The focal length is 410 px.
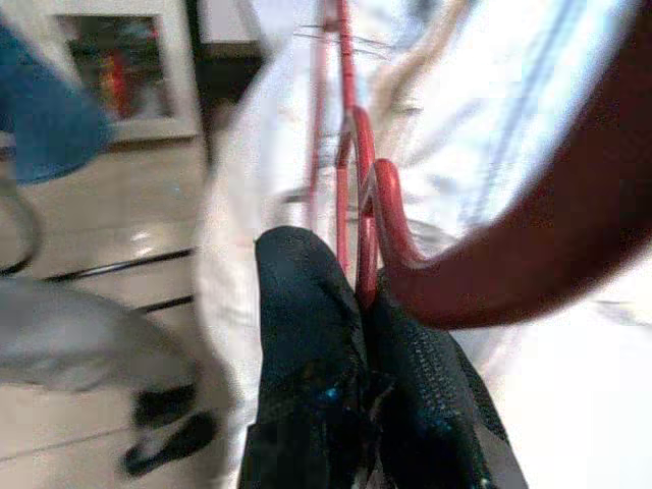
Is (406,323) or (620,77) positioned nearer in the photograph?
(620,77)

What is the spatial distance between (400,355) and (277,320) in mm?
21

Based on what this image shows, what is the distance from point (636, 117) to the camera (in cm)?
4.5

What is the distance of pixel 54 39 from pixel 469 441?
1.216 meters

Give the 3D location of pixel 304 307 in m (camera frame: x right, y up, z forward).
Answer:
(-0.003, -0.011, 0.069)

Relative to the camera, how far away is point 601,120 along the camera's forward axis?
0.045 m

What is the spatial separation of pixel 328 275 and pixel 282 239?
0.046ft

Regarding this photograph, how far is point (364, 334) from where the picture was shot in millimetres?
77

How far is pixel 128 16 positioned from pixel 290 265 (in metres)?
1.125

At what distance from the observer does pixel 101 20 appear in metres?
0.965

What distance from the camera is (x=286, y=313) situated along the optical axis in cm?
7.0

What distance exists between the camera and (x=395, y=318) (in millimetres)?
72

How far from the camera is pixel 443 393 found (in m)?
0.060

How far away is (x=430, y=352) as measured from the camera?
2.54 inches

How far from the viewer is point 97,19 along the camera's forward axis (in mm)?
962

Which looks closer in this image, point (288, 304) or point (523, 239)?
point (523, 239)

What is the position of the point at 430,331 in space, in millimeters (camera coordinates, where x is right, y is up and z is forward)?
(17, -14, 68)

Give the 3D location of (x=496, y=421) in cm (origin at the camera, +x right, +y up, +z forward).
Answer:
(2.5, -2.6, 6.0)

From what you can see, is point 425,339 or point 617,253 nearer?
point 617,253

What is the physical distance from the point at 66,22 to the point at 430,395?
3.954 feet
